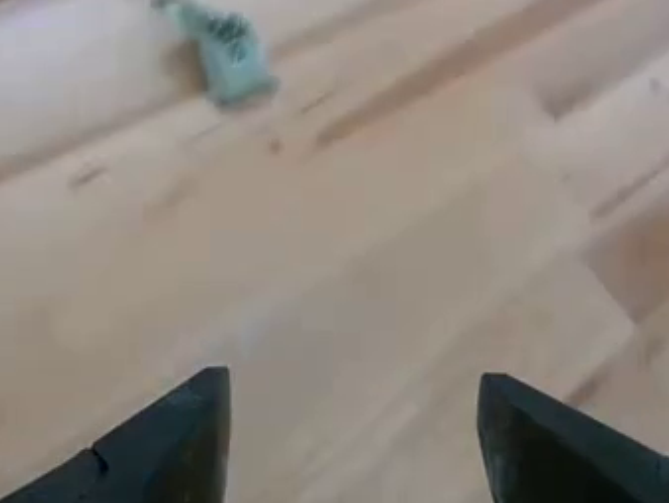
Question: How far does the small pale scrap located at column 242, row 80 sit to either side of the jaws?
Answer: Left: 3.7 cm

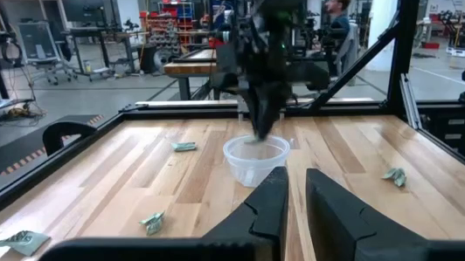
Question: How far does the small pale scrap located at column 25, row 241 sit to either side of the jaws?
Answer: Left: 29.9 cm

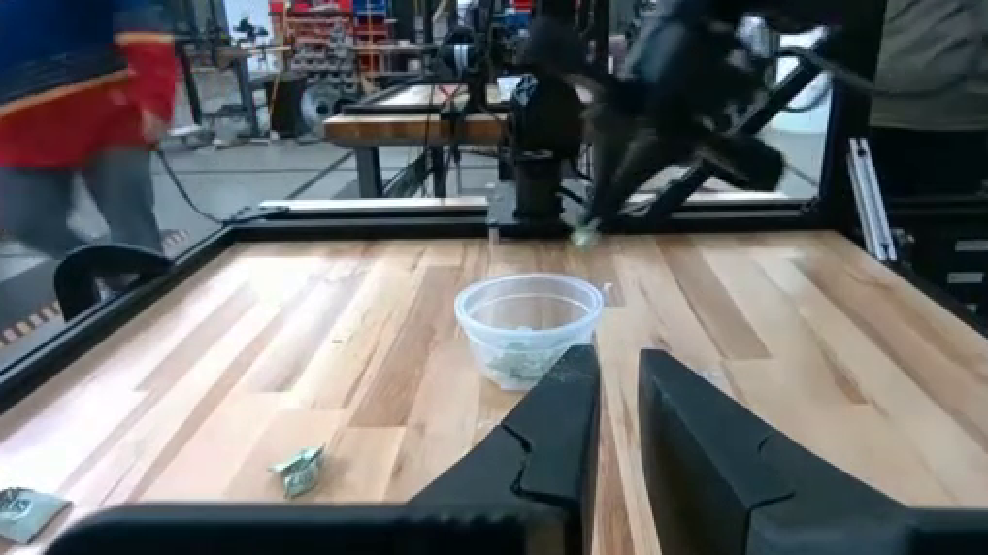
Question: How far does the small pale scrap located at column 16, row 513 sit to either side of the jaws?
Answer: Left: 29.8 cm

